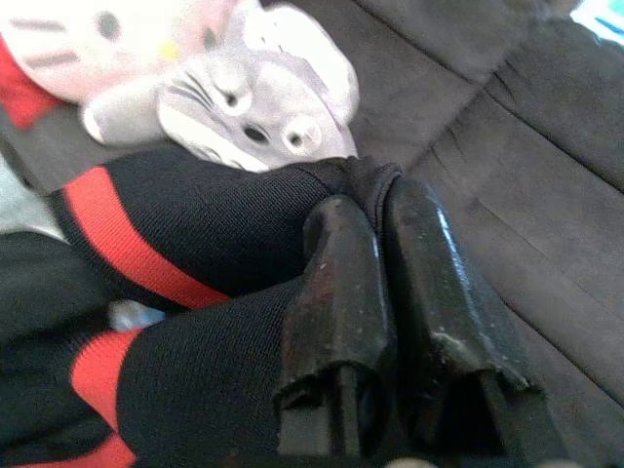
**Distance of pixel (491, 192) from the lens in centimetres?**
79.1

**How far is the black garment at (195, 254) from me, looking through this camera in centimetres?**
10.4

**Estimate the camera's range to pixel (312, 35). Give it in centimetres.**
72.7

